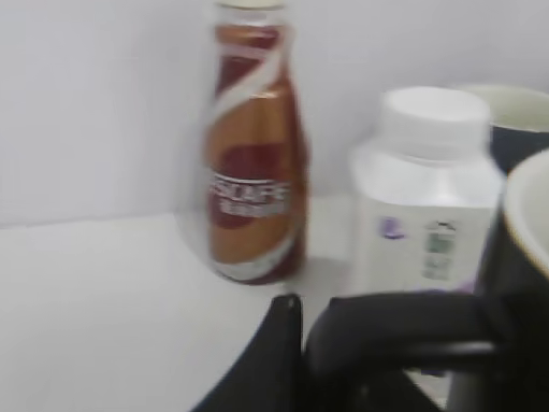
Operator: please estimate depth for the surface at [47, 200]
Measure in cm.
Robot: 33.3 centimeters
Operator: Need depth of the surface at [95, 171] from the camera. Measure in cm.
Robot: 33.1 centimeters
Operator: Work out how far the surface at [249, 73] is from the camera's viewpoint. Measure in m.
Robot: 0.243 meters
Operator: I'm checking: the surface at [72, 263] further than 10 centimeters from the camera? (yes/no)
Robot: yes
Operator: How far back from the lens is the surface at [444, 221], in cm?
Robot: 18.3 centimeters
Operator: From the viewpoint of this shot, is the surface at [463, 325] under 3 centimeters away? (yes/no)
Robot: no
